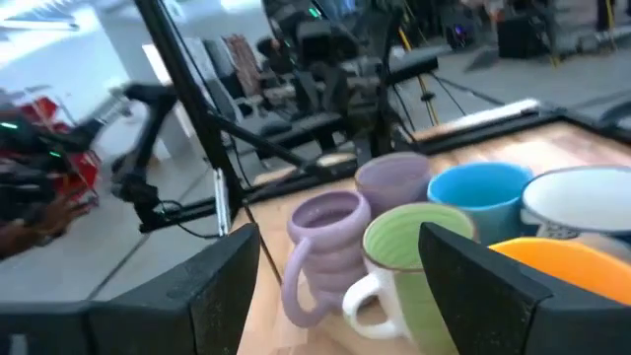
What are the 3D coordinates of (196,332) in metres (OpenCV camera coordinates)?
(-0.022, 0.029, 0.060)

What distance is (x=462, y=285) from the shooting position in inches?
3.19

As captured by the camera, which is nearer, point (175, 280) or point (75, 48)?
point (175, 280)

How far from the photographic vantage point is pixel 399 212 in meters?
0.288

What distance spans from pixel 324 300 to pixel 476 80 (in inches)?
181.00

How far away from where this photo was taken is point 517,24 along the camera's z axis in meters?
4.274

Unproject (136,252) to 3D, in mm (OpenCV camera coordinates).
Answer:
(-1496, 618, 2697)

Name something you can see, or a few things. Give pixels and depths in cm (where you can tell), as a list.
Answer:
- green mug (414, 246)
- ribbed lilac mug (320, 246): 30.1 cm

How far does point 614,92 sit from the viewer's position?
264.4cm

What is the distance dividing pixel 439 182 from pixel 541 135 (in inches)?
18.06

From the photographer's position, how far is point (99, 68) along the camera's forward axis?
13.788 ft

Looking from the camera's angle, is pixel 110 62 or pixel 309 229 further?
pixel 110 62

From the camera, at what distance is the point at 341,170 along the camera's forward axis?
0.743m

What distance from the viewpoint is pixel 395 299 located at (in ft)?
0.775

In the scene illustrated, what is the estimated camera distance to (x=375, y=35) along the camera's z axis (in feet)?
2.187

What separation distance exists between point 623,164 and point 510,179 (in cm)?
33.4

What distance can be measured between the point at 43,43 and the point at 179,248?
3401 mm

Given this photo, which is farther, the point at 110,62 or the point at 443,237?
the point at 110,62
